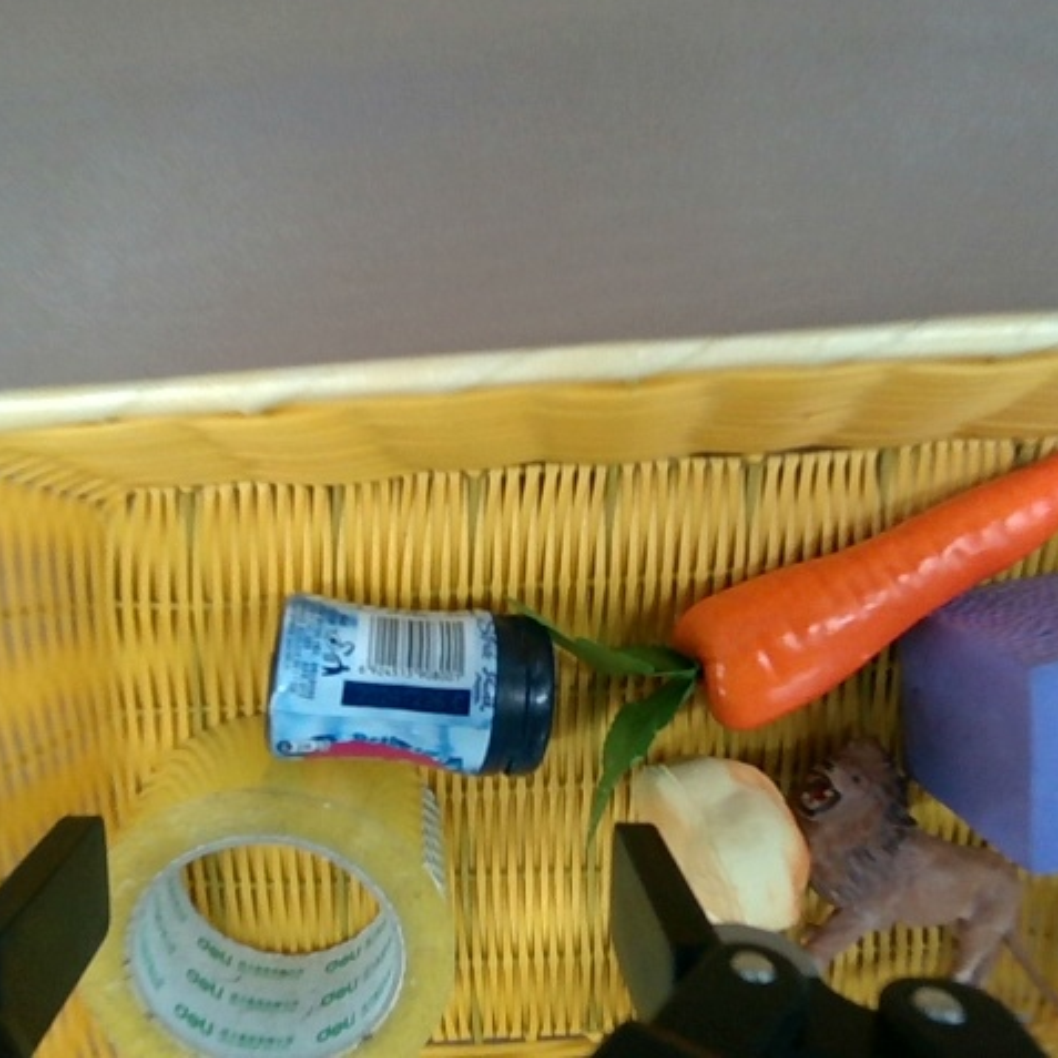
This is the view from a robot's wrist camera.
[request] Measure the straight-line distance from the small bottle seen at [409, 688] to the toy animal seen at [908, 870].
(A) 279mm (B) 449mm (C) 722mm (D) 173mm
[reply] (D)
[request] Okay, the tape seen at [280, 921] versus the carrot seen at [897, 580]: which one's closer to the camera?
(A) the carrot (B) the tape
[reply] (A)
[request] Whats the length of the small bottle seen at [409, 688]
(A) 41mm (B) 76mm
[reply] (B)
